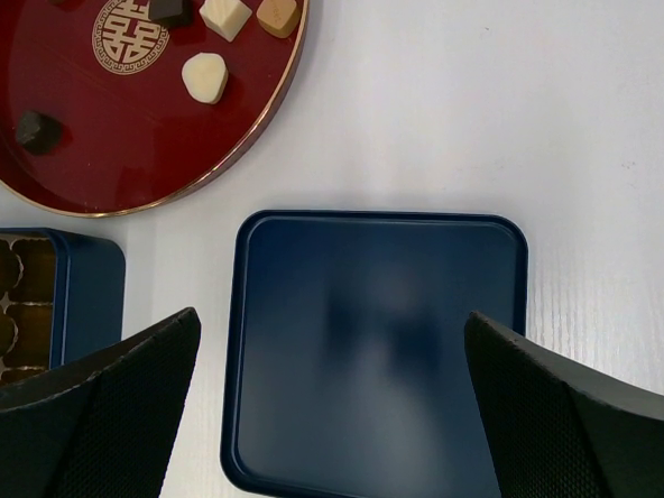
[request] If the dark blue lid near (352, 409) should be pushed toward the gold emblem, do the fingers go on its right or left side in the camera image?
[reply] right
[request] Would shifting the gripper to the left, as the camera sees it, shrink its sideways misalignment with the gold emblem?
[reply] yes
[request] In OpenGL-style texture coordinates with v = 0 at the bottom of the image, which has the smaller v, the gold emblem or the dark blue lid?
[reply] the dark blue lid
